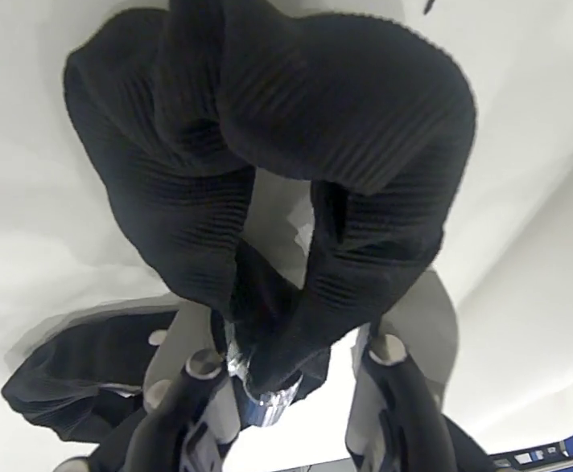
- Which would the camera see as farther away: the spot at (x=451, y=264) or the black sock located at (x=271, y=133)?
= spot at (x=451, y=264)
